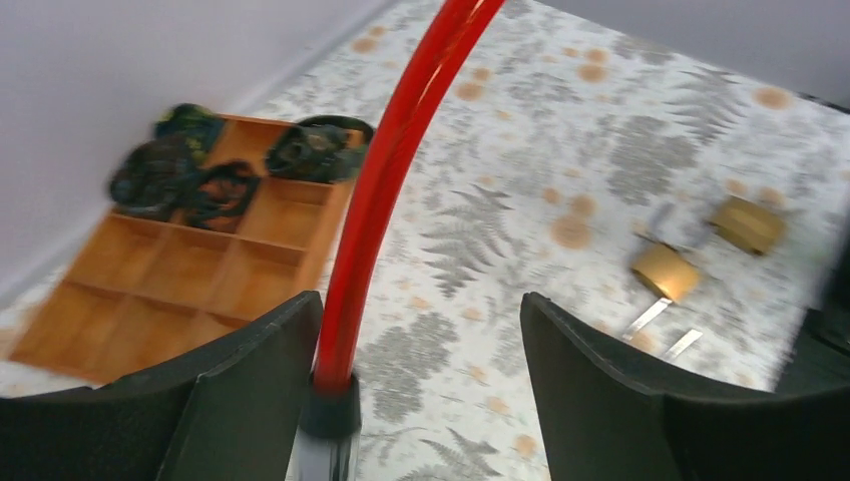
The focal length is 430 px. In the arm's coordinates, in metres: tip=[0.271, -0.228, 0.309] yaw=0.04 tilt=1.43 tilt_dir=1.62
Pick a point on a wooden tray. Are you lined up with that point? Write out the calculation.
Wooden tray: at (166, 285)
Going straight down, the gripper lands at: (443, 434)
Error right in the picture ≈ -0.309 m
Error up in the picture ≈ 0.153 m
Picture right, in the arm's axes = (cos(yaw), sin(yaw)) = (cos(0.04), sin(0.04)) = (0.999, 0.040)
Picture up, in the arm's axes = (-sin(yaw), cos(yaw)) = (-0.040, 0.999)
Move = error right × picture right + error up × picture up = -0.309 × (0.999, 0.040) + 0.153 × (-0.040, 0.999) = (-0.315, 0.140) m
Target = tip + move = (0.271, -0.228) + (-0.315, 0.140) = (-0.044, -0.088) m
Length of the move = √((-0.315)² + 0.140²) = 0.345 m
Lined up (within 0.02 m)? 0.345 ≥ 0.02, so no
